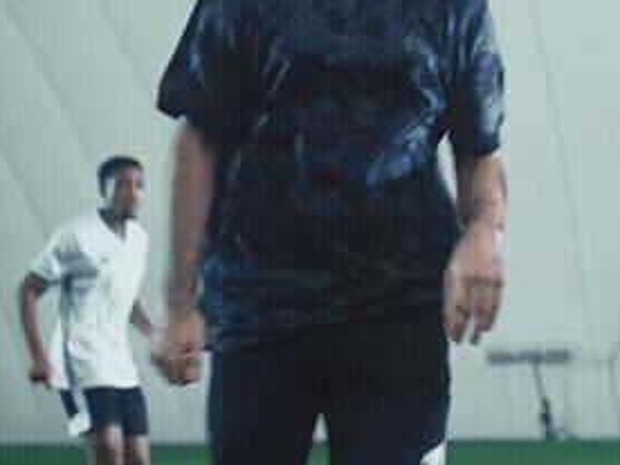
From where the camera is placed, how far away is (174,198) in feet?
11.6

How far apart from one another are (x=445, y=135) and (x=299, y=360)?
72cm

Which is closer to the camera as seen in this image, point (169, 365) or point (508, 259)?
point (169, 365)

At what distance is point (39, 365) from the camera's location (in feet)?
27.5

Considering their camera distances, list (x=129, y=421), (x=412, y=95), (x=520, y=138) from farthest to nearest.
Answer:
(x=520, y=138)
(x=129, y=421)
(x=412, y=95)

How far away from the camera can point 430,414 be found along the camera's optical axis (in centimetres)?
345

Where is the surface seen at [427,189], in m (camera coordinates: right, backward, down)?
(0.29, -3.50, -0.10)

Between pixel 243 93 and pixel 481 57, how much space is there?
604 mm

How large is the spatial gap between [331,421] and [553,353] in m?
20.3

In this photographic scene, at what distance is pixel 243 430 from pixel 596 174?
62.7 ft

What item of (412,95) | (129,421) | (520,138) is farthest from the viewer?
(520,138)

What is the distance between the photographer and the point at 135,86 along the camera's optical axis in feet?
74.6

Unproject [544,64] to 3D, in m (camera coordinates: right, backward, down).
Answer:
(3.49, -21.17, -2.51)

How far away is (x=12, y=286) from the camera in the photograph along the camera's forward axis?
84.6 ft

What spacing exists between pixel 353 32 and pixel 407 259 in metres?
0.56

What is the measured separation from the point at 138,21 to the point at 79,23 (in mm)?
1009

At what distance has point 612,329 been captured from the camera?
2296cm

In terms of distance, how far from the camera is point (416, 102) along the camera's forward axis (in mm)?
3446

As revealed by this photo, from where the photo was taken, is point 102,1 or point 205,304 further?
point 102,1

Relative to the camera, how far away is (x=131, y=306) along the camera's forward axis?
8.53 m

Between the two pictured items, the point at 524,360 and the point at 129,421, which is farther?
the point at 524,360

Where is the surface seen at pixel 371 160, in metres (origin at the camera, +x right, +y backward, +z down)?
(0.15, -3.40, -0.17)

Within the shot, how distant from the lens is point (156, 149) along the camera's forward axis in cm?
2337
